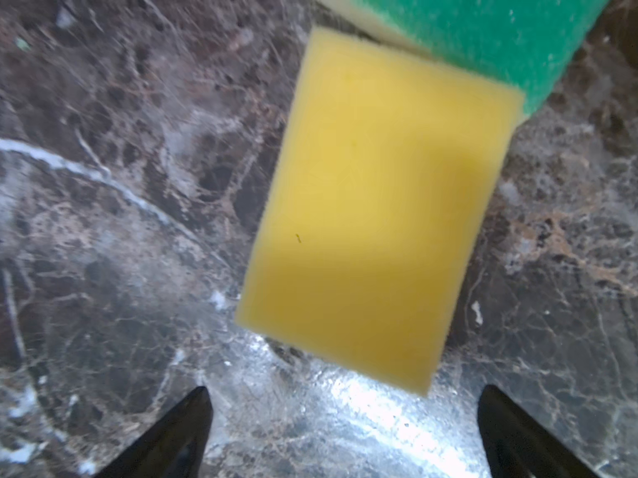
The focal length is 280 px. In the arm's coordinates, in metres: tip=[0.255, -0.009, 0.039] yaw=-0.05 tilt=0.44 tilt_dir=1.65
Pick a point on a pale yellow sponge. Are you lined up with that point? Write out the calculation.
Pale yellow sponge: at (401, 129)
Where the gripper would land: (343, 360)
Offset right in the picture ≈ 0.021 m
Offset up in the picture ≈ 0.085 m
Picture right, in the arm's axes = (cos(yaw), sin(yaw)) = (cos(-0.05), sin(-0.05)) = (0.999, -0.050)
Picture up, in the arm's axes = (-sin(yaw), cos(yaw)) = (0.050, 0.999)
Move = offset right * picture right + offset up * picture up = 0.021 * (0.999, -0.050) + 0.085 * (0.050, 0.999) = (0.025, 0.084) m
Target = tip + move = (0.255, -0.009) + (0.025, 0.084) = (0.280, 0.075) m
Length of the move = sqrt(0.025^2 + 0.084^2) = 0.088 m
Lined up (within 0.02 m)? 0.088 >= 0.02, so no
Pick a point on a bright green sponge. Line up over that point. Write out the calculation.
Bright green sponge: at (514, 40)
Where the gripper would land: (343, 360)
Offset right in the picture ≈ 0.060 m
Offset up in the picture ≈ 0.115 m
Picture right, in the arm's axes = (cos(yaw), sin(yaw)) = (cos(-0.05), sin(-0.05)) = (0.999, -0.050)
Picture up, in the arm's axes = (-sin(yaw), cos(yaw)) = (0.050, 0.999)
Move = offset right * picture right + offset up * picture up = 0.060 * (0.999, -0.050) + 0.115 * (0.050, 0.999) = (0.066, 0.112) m
Target = tip + move = (0.255, -0.009) + (0.066, 0.112) = (0.321, 0.103) m
Length of the move = sqrt(0.066^2 + 0.112^2) = 0.130 m
Lined up to begin with (within 0.02 m)? 0.130 >= 0.02, so no
